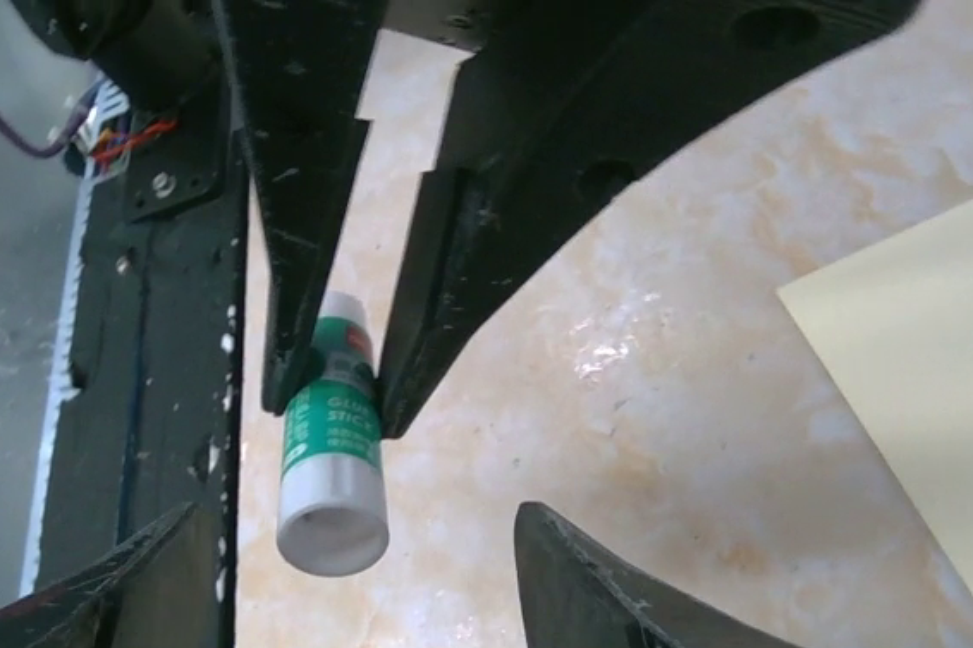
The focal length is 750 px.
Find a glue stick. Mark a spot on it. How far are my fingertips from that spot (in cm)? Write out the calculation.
Where the fingertips would meet: pixel (362, 520), depth: about 14.9 cm
Glue stick: pixel (334, 533), depth: about 12.8 cm
Ahead = object depth - fingertip depth = 12.8 - 14.9 = -2.1 cm
Right of the fingertips: about -0.4 cm
Down from the fingertips: about -0.1 cm
Total distance = sqrt(ahead^2 + right^2 + down^2) = sqrt((-2.1)^2 + (-0.4)^2 + (-0.1)^2) = 2.1 cm
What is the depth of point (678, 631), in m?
0.085
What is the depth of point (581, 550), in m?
0.115
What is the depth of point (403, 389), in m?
0.144
